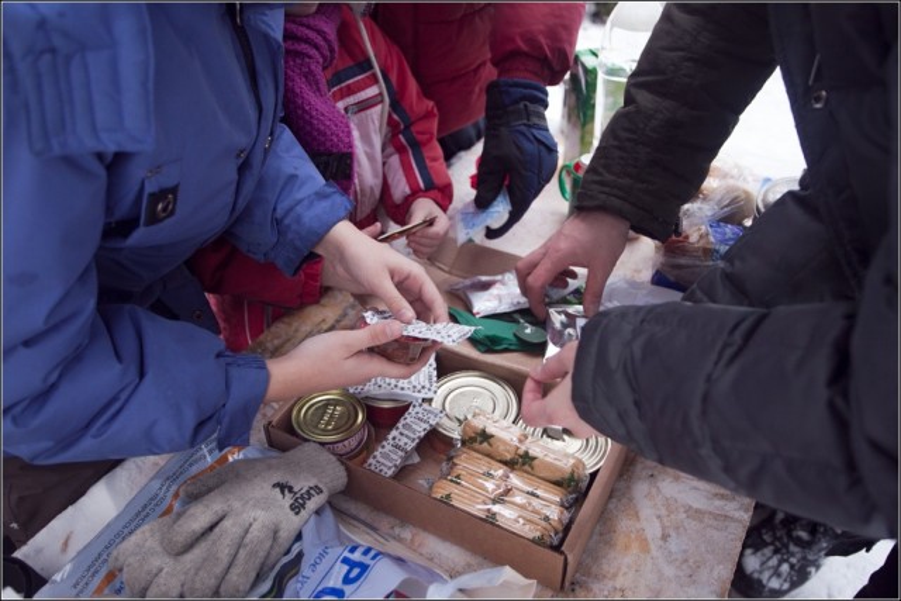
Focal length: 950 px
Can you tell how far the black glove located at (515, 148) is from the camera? 132.4 cm
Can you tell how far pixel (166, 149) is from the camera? 85.1 cm
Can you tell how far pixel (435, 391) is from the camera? 110.6 cm
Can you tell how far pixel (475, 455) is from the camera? 100.8 cm
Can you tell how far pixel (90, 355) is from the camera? 85.0 cm
